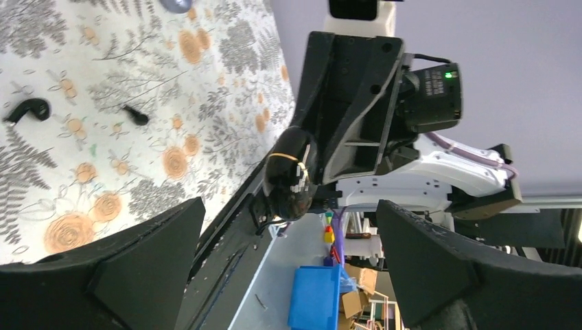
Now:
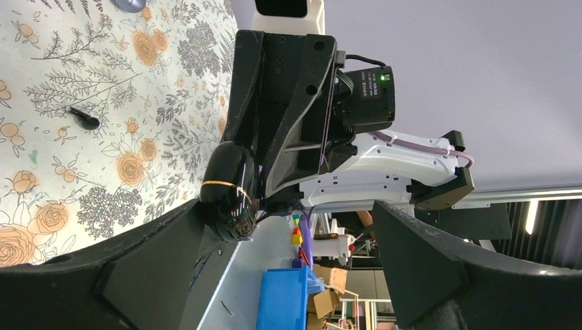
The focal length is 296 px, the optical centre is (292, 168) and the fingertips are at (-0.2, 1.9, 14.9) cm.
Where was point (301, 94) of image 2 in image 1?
[365, 93]
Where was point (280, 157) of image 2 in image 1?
[339, 149]
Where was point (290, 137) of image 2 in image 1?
[351, 132]
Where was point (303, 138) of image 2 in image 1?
[363, 136]
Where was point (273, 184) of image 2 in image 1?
[331, 173]
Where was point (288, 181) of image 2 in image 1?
[344, 174]
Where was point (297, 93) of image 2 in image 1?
[361, 91]
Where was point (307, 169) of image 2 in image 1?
[363, 166]
